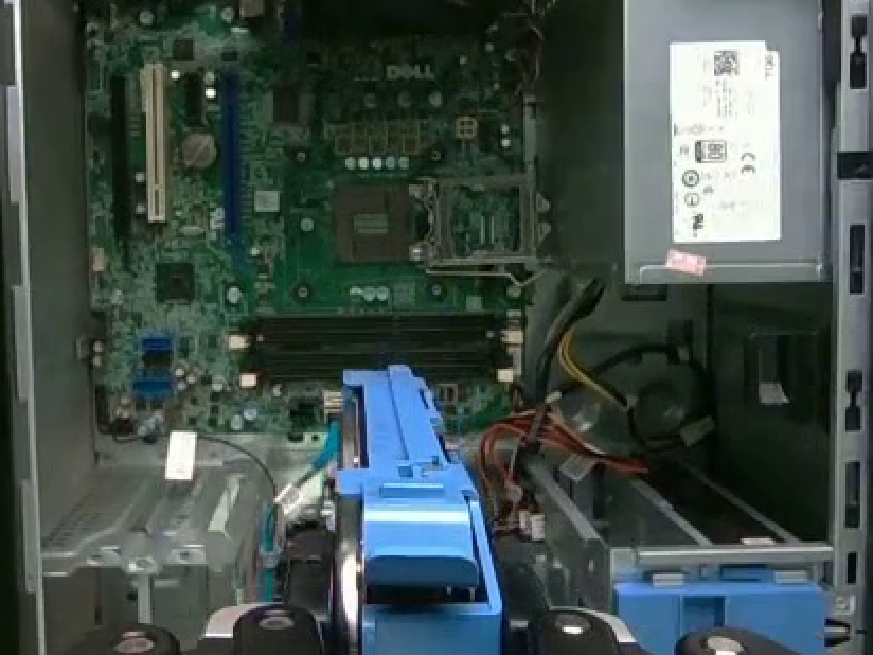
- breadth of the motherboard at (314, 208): 0.246 meters
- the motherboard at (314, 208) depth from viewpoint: 0.469 meters
